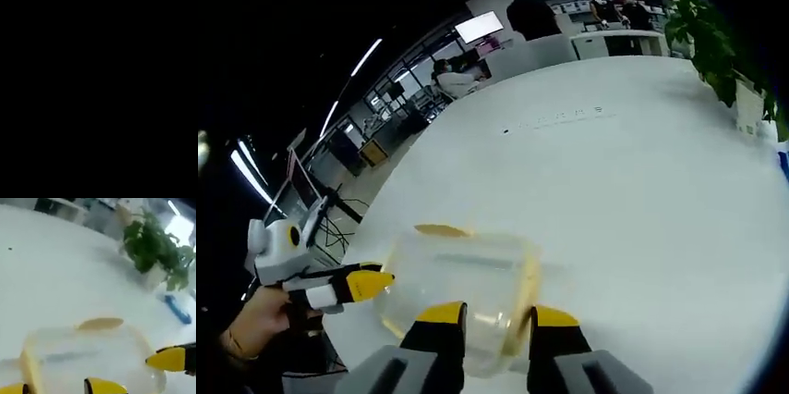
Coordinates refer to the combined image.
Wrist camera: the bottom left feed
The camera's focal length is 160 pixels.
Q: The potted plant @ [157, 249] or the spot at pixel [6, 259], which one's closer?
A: the spot at pixel [6, 259]
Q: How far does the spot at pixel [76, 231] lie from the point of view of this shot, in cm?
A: ~88.1 cm
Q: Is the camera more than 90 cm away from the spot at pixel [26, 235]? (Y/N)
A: N
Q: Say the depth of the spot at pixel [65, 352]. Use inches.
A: ~8.8 in
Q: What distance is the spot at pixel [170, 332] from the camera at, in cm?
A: ~50.8 cm
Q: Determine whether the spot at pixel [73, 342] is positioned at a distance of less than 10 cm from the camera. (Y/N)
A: N
